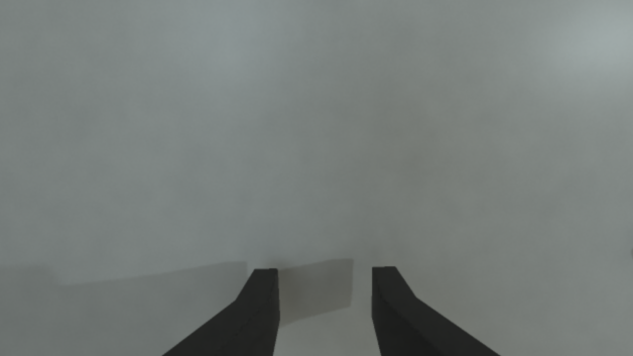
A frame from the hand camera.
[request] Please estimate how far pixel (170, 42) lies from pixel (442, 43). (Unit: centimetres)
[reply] 9 centimetres
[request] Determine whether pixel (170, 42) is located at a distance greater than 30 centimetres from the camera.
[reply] no
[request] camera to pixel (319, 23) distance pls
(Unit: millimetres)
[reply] 133 millimetres
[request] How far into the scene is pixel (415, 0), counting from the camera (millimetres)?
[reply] 132 millimetres
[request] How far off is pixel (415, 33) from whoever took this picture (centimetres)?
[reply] 13 centimetres
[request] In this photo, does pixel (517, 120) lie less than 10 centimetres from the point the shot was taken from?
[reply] no
